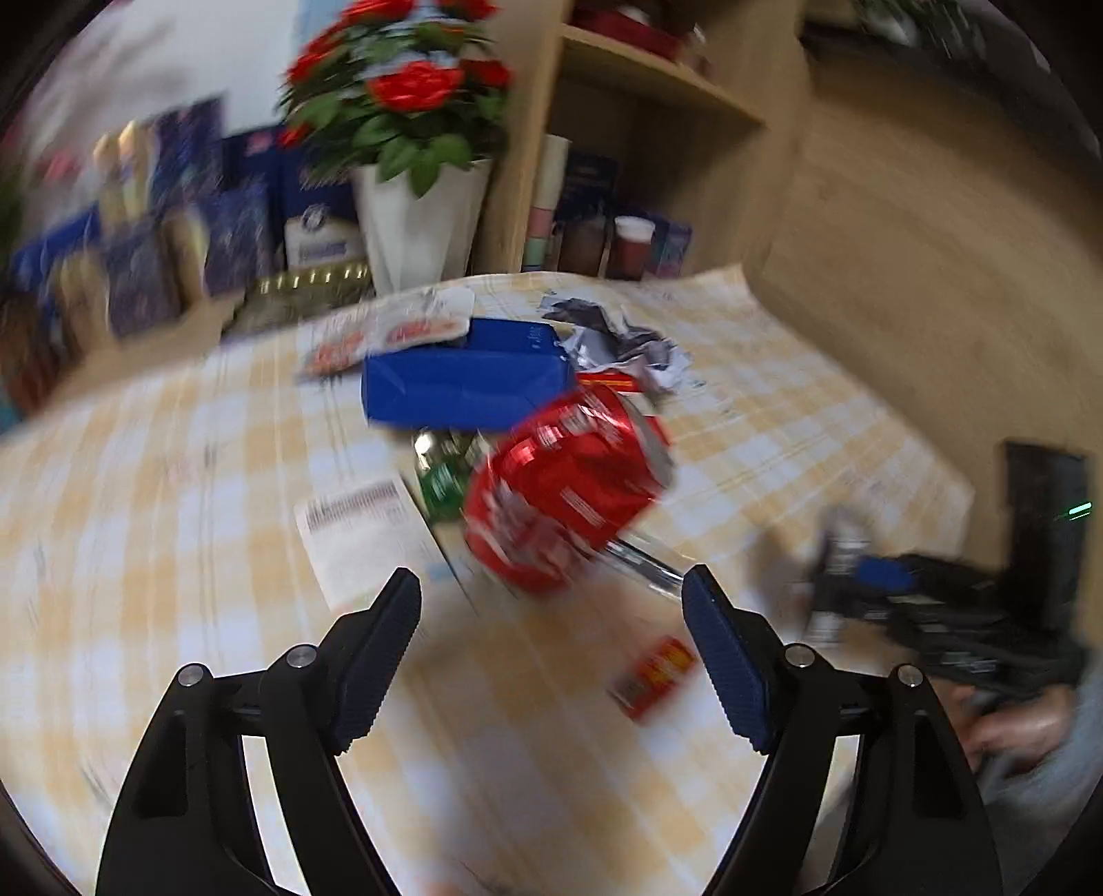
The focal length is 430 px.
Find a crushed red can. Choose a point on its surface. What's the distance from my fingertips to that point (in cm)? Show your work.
Where the fingertips would meet: at (547, 569), depth: about 13.1 cm
Crushed red can: at (560, 486), depth: about 17.5 cm
Ahead = object depth - fingertip depth = 17.5 - 13.1 = 4.4 cm
Right of the fingertips: about 0.5 cm
Down from the fingertips: about -2.3 cm
Straight-line distance = sqrt(ahead^2 + right^2 + down^2) = sqrt(4.4^2 + 0.5^2 + (-2.3)^2) = 5.0 cm
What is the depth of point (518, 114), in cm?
37.1
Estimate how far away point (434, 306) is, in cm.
35.3
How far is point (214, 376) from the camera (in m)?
0.30
